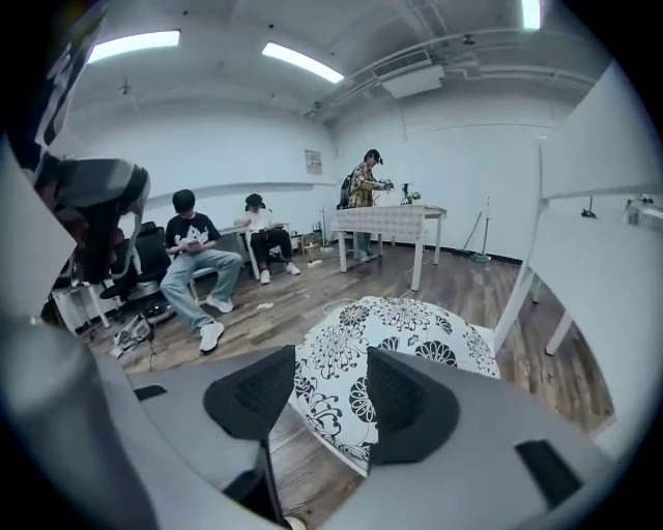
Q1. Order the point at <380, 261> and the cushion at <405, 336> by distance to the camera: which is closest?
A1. The cushion at <405, 336>.

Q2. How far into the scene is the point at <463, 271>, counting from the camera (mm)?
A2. 1602 millimeters.

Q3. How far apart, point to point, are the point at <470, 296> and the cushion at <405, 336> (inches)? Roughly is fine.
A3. 55 inches.

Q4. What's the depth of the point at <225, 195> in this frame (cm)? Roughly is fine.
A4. 219 centimeters.

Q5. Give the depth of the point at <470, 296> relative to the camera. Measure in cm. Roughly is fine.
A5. 111 centimeters.

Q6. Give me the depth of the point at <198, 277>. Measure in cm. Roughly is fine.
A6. 209 centimeters.

